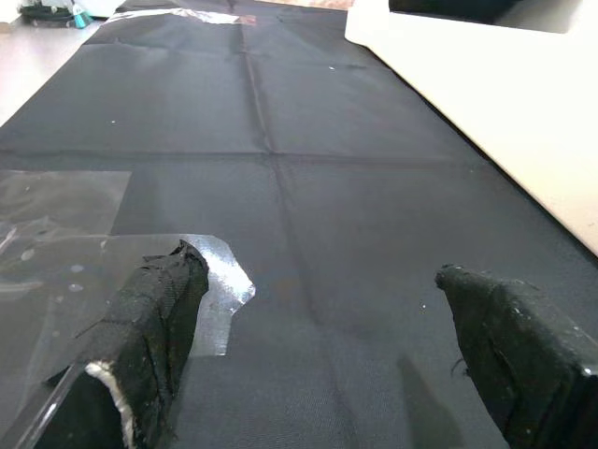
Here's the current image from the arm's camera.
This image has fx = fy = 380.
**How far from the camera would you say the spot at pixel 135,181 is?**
20.5 cm.

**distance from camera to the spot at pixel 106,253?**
16.0 cm.

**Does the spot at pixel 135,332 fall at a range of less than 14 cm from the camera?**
Yes.

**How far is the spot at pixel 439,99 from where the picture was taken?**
34.6 cm.

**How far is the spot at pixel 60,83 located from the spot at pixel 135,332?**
29.6 cm.

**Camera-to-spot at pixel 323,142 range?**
27.2 cm.

